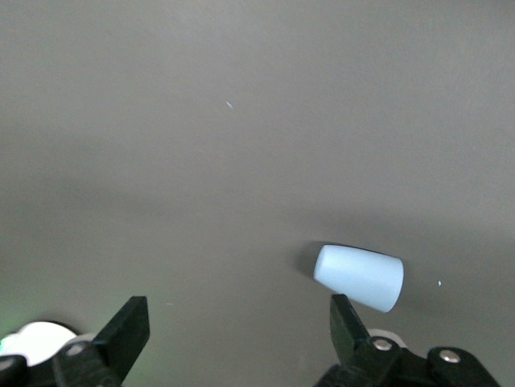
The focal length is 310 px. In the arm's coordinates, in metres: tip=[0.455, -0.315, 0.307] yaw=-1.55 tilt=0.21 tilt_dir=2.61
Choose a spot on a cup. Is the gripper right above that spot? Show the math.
Cup: at (360, 276)
Spot straight below the gripper: (274, 185)
Gap right in the image ≈ 0.117 m
Gap up in the image ≈ -0.113 m
Image right, in the arm's axes = (cos(yaw), sin(yaw)) = (cos(-1.55), sin(-1.55)) = (0.021, -1.000)
Image up, in the arm's axes = (-sin(yaw), cos(yaw)) = (1.000, 0.021)
Move = gap right × image right + gap up × image up = 0.117 × (0.021, -1.000) + (-0.113) × (1.000, 0.021) = (-0.111, -0.119) m
Goal = tip + move = (0.455, -0.315) + (-0.111, -0.119) = (0.344, -0.434) m
Length of the move = √((-0.111)² + (-0.119)²) = 0.163 m
Lined up (within 0.02 m)? 0.163 ≥ 0.02, so no
